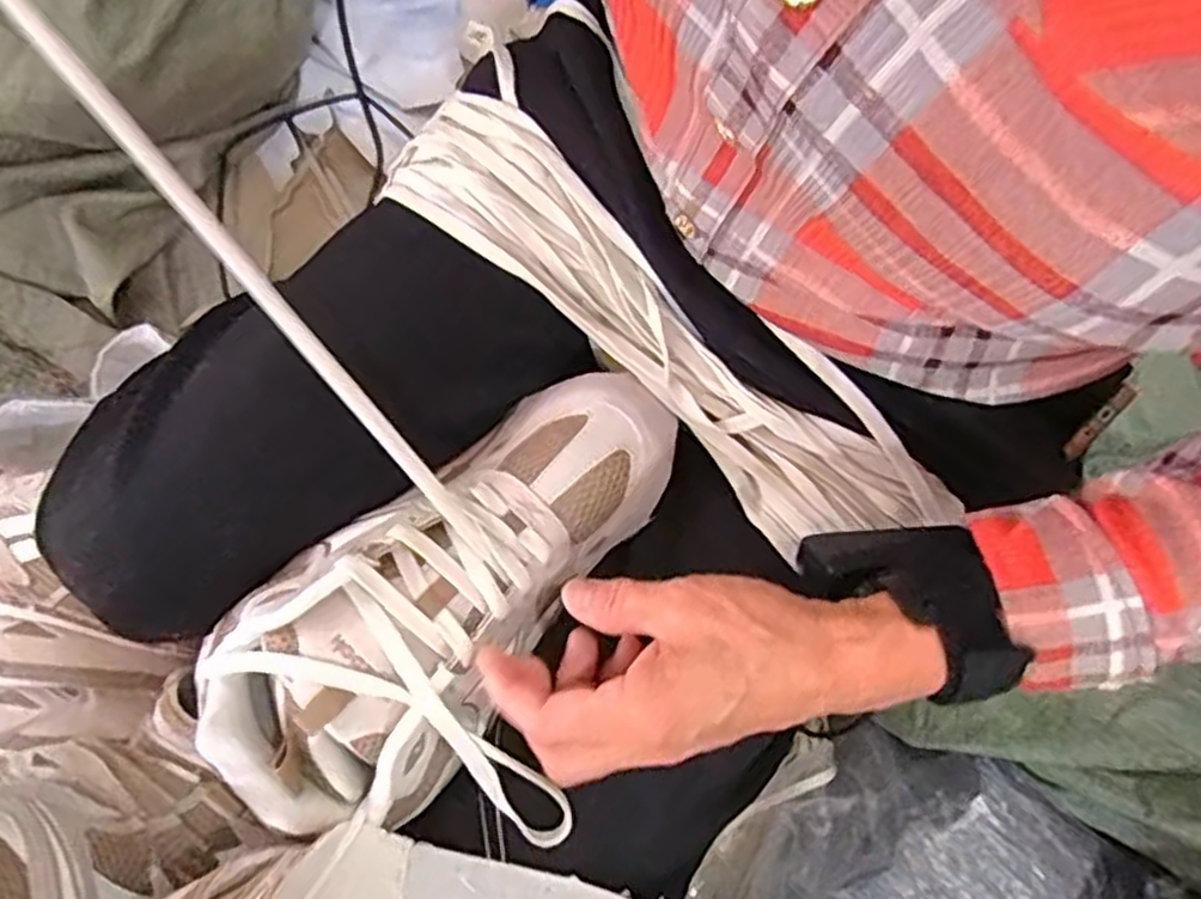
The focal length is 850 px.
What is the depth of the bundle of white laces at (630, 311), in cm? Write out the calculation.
Edge pixels: (437, 111), (875, 529)
Real span ≈ 28.1 cm
Apparent span = √((875 − 437)² + (529 − 111)²) = 605 px
Depth = focal length × real span / apparent span = 850 × 28.1 / 605 = 39.5 cm
